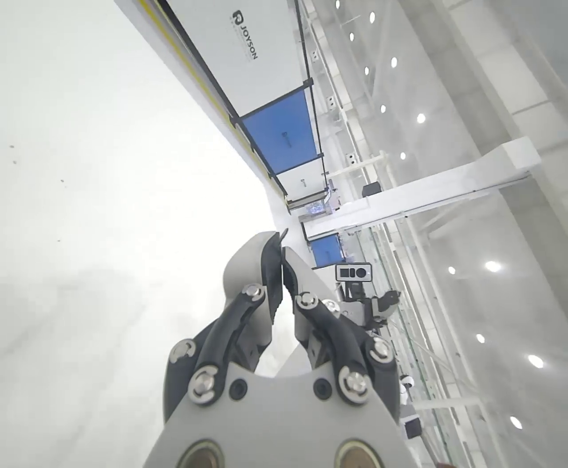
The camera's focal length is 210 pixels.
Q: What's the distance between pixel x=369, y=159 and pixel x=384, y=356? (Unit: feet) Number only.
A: 18.0
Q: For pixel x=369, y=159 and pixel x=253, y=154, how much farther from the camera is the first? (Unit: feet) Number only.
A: 5.0
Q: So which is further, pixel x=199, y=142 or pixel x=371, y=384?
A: pixel x=199, y=142
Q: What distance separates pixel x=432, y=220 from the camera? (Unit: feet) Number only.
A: 13.2
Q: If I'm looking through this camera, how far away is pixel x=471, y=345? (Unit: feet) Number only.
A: 11.7
